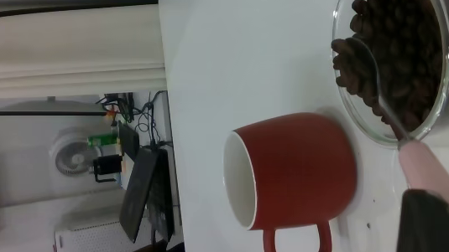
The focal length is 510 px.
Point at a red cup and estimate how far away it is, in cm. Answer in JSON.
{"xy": [290, 175], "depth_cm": 37.3}
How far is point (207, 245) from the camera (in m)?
0.85
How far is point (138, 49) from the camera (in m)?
0.99
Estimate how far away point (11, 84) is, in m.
0.93
